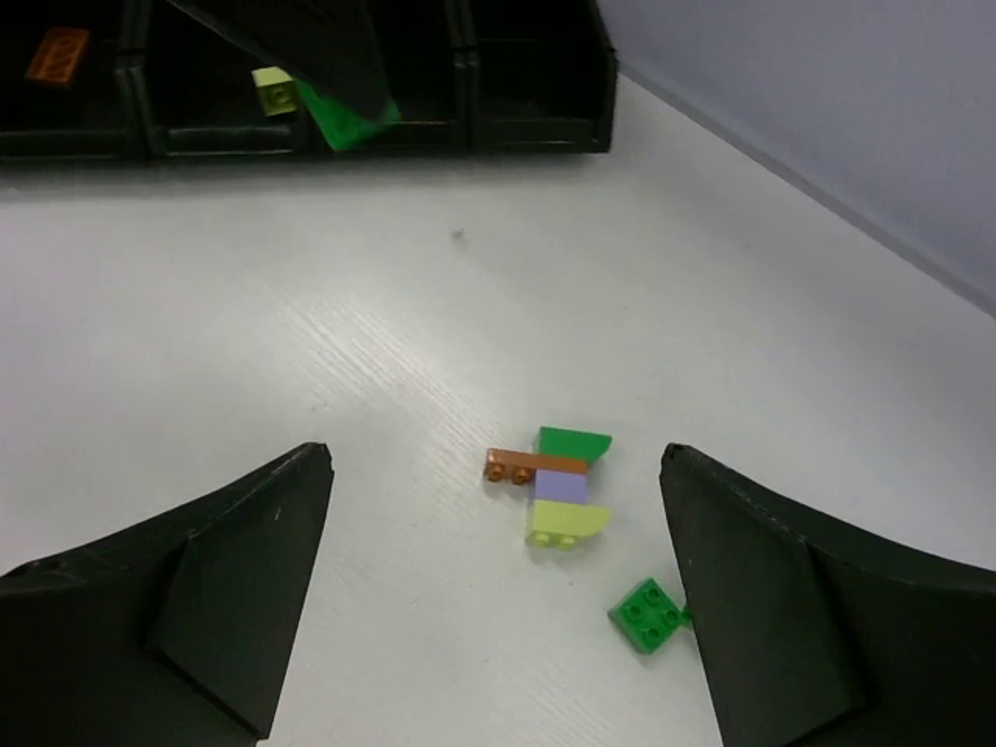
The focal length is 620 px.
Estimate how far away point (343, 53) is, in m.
0.22
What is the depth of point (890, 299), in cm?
50.4
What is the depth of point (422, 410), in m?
0.42
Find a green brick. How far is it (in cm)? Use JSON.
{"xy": [645, 615], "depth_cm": 36.2}
